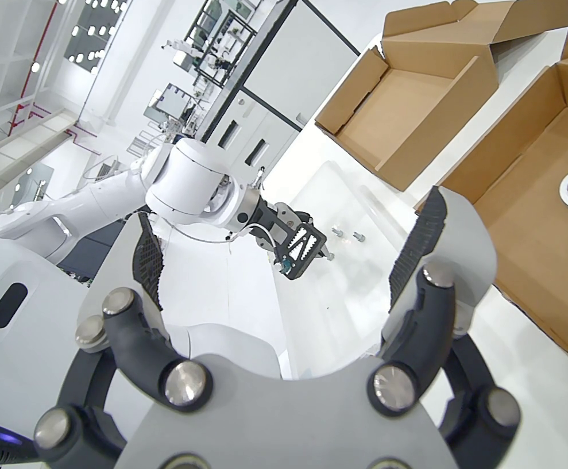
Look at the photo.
Operator: How far is the surface at (172,28) from where the picture was taken in metres? Round it. Digits only.
Robot: 4.4
Operator: what depth is the surface at (194,97) at
[metres] Round it. Digits only.
Robot: 3.9
Operator: How far does the surface at (220,133) lie from the point of view of this shot in metres? Round it. Digits only.
Robot: 1.0
Operator: How far back from the lens is the surface at (427,30) in metres? Round it. Digits only.
Robot: 0.5
